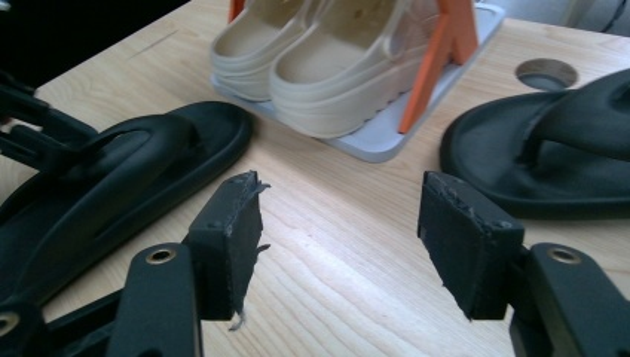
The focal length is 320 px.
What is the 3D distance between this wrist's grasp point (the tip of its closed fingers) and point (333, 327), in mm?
116

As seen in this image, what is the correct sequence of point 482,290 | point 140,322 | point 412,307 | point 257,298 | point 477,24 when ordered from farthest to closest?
point 477,24, point 257,298, point 412,307, point 482,290, point 140,322

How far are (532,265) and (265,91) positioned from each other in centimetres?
28.4

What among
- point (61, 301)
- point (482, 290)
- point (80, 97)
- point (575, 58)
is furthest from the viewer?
point (80, 97)

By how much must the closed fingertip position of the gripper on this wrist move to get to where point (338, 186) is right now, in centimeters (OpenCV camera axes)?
(1.1, -0.2, 14.6)

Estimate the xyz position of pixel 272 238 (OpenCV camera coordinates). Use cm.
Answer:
(-3.0, 4.4, 24.0)

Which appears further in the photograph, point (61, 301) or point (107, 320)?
point (61, 301)

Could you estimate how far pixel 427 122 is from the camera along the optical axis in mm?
285

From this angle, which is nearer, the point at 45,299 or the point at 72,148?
the point at 45,299

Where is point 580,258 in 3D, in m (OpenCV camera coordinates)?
(0.054, 0.016, 0.064)

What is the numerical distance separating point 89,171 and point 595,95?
1.169 ft

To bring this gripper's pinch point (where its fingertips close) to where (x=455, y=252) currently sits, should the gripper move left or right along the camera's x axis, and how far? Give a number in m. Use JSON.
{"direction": "right", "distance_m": 0.027}

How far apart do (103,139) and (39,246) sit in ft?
0.298

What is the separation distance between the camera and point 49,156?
0.793 ft

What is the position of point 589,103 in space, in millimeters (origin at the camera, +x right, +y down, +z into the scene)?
(163, -45, 190)

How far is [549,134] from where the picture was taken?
200 mm

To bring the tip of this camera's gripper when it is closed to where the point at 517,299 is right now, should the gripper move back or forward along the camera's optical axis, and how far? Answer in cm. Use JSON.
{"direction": "back", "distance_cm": 4.3}

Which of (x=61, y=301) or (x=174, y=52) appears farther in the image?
(x=174, y=52)

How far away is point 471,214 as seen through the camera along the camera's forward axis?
0.252ft

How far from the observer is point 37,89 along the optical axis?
45.6 cm

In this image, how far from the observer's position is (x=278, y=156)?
11.43 inches

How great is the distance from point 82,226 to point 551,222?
31.9cm

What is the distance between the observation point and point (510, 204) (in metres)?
0.207

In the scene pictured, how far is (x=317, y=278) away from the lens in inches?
8.47

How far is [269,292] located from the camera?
0.215 meters

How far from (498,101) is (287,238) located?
7.71 inches

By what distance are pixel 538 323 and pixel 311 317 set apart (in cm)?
15.5
